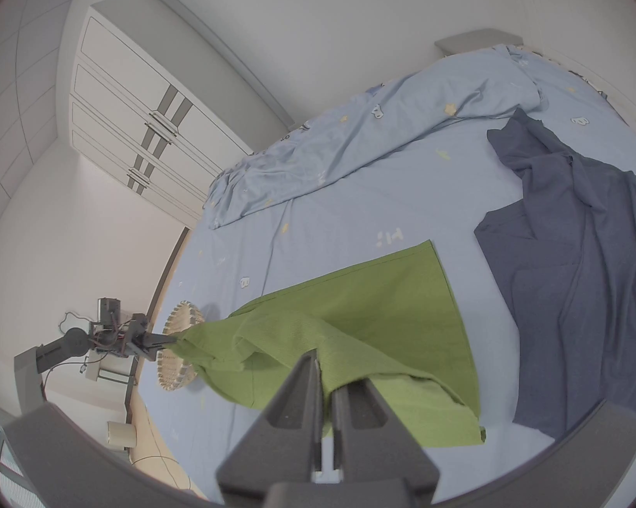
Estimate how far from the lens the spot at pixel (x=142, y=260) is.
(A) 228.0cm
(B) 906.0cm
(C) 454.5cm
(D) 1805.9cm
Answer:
A
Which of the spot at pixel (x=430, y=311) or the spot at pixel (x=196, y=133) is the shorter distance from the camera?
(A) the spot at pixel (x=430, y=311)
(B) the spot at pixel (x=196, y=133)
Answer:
A
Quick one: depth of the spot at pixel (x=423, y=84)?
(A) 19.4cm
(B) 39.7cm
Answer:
B
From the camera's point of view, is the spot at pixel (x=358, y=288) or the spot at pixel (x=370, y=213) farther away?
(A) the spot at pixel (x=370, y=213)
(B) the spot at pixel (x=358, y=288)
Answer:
A
